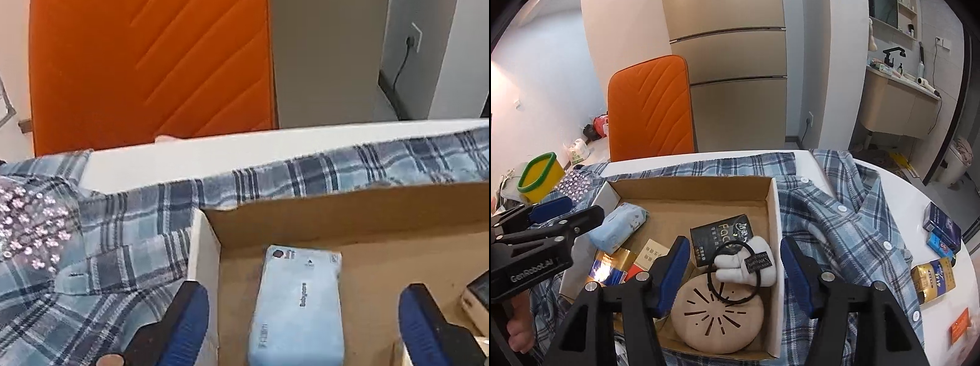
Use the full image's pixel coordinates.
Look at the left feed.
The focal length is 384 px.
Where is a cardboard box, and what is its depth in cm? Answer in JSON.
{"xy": [384, 211], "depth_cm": 22.6}
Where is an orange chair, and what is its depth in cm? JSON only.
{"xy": [153, 24], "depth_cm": 41.4}
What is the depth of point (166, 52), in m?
0.435
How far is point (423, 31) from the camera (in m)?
1.168
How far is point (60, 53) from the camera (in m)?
0.431
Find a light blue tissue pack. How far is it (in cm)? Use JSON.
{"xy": [297, 314], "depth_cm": 18.0}
